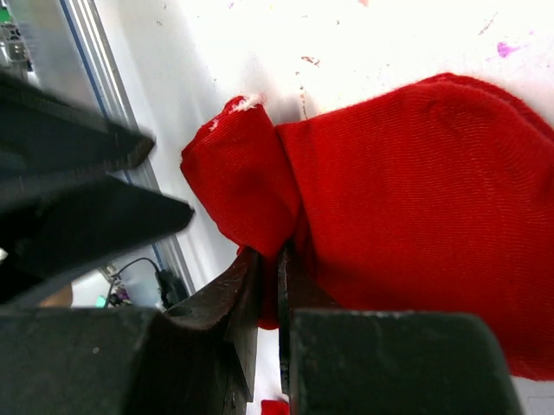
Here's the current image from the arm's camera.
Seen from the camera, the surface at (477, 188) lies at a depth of 3 in.
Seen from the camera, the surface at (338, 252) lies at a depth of 5 in.
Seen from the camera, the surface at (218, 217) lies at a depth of 5 in.
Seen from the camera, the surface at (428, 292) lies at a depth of 4 in.
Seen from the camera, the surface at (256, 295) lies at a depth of 5 in.
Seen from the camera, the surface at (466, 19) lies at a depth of 3 in.
